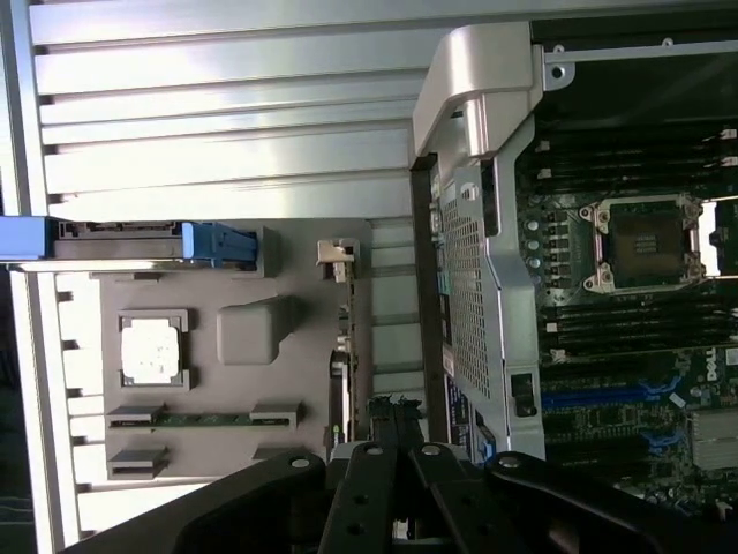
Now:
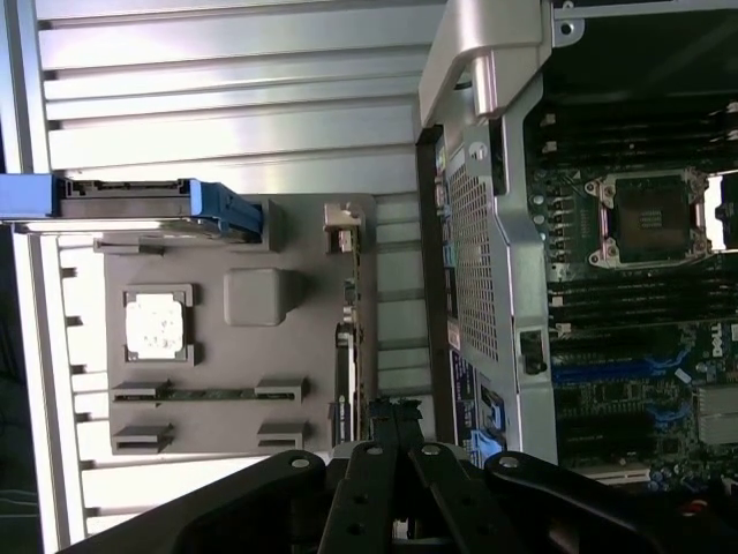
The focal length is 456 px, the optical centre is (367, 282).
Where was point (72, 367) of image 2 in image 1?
[68, 390]
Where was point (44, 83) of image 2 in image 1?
[40, 108]
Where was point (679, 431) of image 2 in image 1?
[674, 455]
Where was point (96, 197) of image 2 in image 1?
[88, 239]
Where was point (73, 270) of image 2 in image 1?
[69, 294]
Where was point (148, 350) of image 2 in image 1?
[143, 375]
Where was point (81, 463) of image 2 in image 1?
[77, 486]
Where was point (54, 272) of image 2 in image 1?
[50, 296]
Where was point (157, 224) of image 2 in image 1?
[149, 264]
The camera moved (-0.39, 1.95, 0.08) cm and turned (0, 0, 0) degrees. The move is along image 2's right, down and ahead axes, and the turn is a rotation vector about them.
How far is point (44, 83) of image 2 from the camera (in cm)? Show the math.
Same point in image 1: (40, 108)
Lens distortion: small
Corrected for the turn = (40, 108) rotated by (0, 0, 0) degrees = (40, 108)
Disparity in y = 108 - 83 = 25 px
Pixels from centre = 108 - 282 = -174 px
Depth = (focal length · move down - pixels from centre · move ahead) / disparity = (456 · 1.95 - (-174) · 0.08) / 25 = (889.2 - (-13.92)) / 25 = 903.12 / 25 = 36.1 cm
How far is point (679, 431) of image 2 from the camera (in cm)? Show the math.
Same point in image 1: (674, 455)
Lens distortion: small
Corrected for the turn = (674, 455) rotated by (0, 0, 0) degrees = (674, 455)
Disparity in y = 455 - 431 = 24 px
Pixels from centre = 455 - 282 = 173 px
Depth = (focal length · move down - pixels from centre · move ahead) / disparity = (456 · 1.95 - 173 · 0.08) / 24 = (889.2 - 13.84) / 24 = 875.36 / 24 = 36.5 cm
